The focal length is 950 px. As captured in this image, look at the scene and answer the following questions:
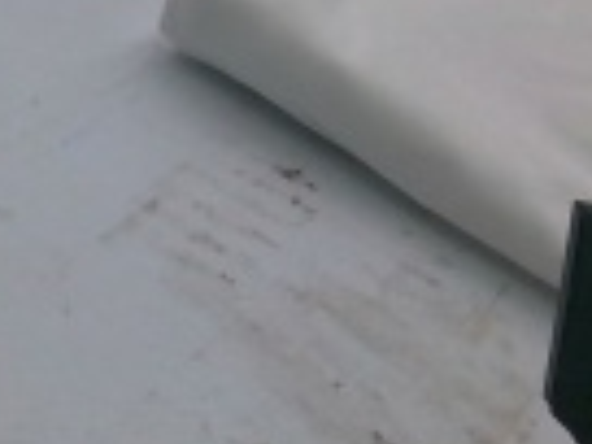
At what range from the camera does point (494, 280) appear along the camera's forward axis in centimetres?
29.3

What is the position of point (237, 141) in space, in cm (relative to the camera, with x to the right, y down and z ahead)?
(-2.1, -2.7, 31.7)

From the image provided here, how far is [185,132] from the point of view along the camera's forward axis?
31.6 centimetres

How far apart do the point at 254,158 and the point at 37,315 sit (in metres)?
0.099

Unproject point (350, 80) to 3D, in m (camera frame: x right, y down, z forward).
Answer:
(0.016, -0.045, 0.309)

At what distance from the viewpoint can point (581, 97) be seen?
0.324m

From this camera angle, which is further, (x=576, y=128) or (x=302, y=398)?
(x=576, y=128)

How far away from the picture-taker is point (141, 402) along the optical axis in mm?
231

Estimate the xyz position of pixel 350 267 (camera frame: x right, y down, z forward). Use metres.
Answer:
(0.015, 0.014, 0.284)

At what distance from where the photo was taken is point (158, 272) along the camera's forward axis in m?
0.265

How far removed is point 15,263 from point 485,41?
7.08 inches

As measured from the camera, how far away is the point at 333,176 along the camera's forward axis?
1.034 feet

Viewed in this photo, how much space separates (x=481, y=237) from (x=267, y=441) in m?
0.104

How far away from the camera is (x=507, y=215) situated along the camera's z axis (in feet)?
0.960

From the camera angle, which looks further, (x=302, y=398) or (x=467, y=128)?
(x=467, y=128)

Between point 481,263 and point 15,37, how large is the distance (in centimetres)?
18.1

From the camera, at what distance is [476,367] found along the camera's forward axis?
265mm

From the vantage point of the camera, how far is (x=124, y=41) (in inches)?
13.78

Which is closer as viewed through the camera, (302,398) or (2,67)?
(302,398)

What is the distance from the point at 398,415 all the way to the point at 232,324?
49 millimetres

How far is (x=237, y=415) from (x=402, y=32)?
15.9cm
